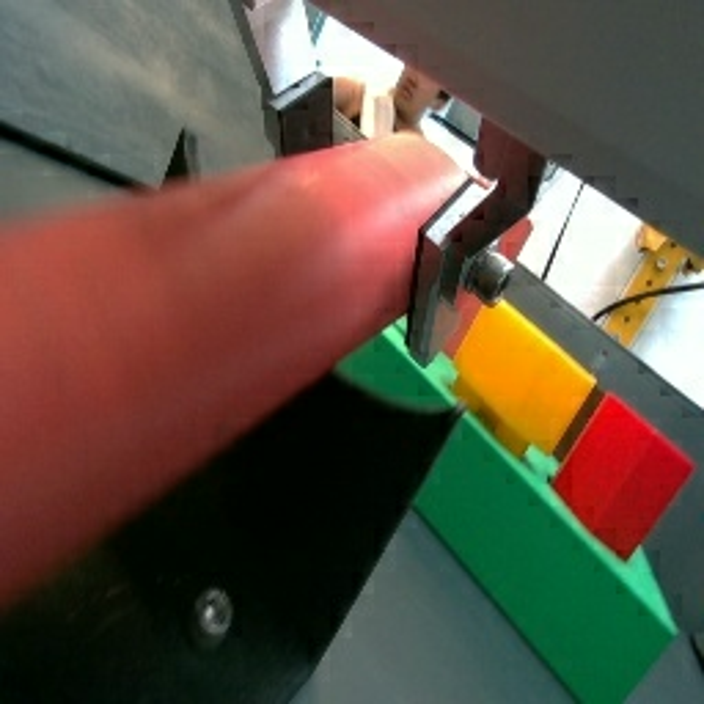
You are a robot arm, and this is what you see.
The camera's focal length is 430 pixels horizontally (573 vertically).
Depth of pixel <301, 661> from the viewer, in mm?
121

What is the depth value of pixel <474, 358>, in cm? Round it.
25

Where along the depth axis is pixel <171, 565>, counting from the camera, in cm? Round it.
12

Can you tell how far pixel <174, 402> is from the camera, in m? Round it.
0.07

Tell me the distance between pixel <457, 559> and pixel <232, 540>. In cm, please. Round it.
15

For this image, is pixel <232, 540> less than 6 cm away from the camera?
no

